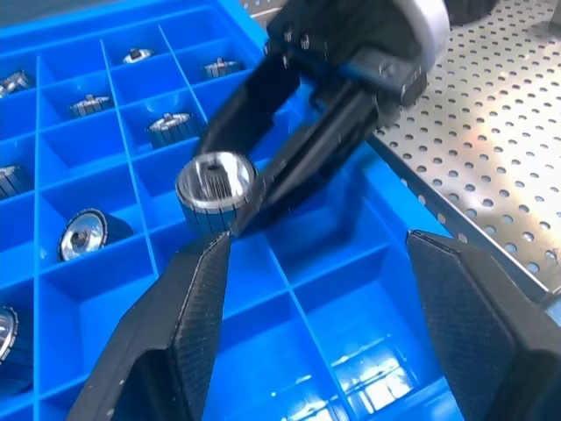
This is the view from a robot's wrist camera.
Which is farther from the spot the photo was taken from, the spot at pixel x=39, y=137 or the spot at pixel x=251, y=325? the spot at pixel x=39, y=137
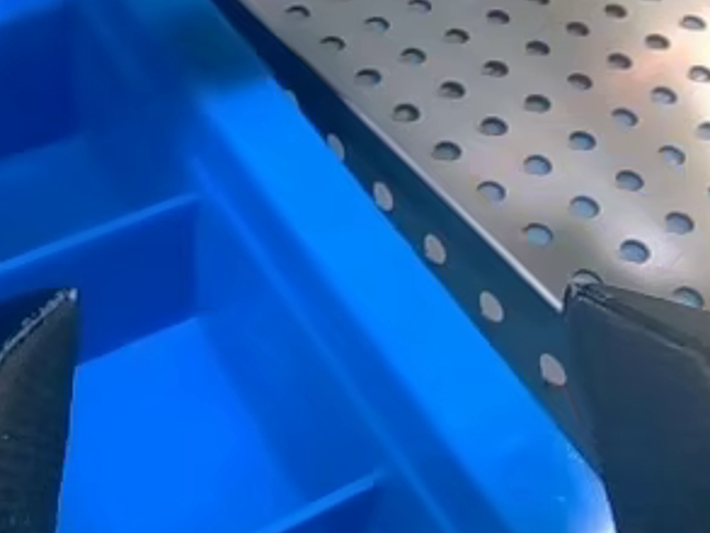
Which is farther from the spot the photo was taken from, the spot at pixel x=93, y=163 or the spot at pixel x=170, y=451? the spot at pixel x=93, y=163
